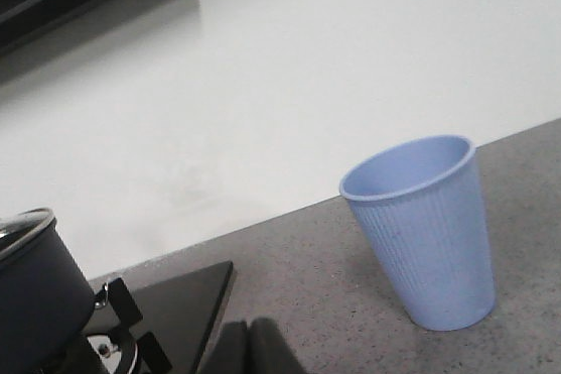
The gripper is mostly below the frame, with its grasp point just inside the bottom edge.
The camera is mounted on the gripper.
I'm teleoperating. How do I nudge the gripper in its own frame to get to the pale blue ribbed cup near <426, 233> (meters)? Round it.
0.10 m to the right / 0.03 m down / 0.16 m forward.
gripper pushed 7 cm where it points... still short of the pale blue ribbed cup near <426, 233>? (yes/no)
Yes.
